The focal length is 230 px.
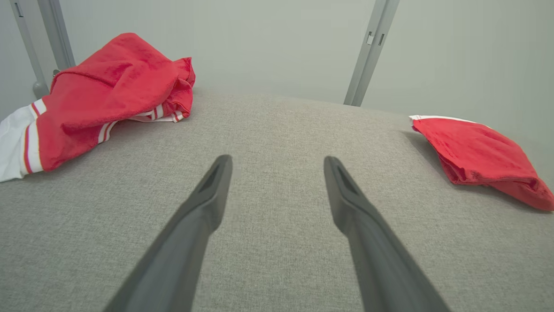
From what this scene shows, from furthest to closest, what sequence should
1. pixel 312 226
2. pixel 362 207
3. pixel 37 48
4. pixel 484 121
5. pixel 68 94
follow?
pixel 484 121 → pixel 37 48 → pixel 68 94 → pixel 312 226 → pixel 362 207

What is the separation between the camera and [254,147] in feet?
1.028

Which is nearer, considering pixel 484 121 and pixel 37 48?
pixel 37 48

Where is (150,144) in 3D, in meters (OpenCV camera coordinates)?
(-0.165, -0.016, 0.292)

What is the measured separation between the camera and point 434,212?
0.875ft

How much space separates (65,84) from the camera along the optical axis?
10.96 inches

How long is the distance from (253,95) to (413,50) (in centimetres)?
61.9

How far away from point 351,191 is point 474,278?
0.232 metres

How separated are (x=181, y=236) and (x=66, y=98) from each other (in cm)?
32.0

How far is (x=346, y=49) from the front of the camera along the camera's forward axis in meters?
0.748

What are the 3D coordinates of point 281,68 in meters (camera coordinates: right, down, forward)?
(0.017, -0.302, 0.780)

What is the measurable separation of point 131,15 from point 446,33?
101.3cm

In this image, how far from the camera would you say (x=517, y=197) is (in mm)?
295

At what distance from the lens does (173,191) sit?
0.239 meters

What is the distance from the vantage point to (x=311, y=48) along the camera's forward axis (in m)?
0.745

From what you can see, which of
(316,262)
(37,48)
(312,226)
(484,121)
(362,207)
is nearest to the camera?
(362,207)

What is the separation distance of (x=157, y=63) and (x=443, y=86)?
928mm

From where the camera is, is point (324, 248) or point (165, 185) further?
point (165, 185)

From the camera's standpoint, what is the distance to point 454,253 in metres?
0.231

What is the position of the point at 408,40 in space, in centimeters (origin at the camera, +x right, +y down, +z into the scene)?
(43.0, -37.9, 73.7)

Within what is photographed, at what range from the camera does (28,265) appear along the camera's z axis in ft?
0.548

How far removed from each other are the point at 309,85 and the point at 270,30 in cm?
22.4

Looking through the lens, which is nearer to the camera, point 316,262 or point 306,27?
point 316,262
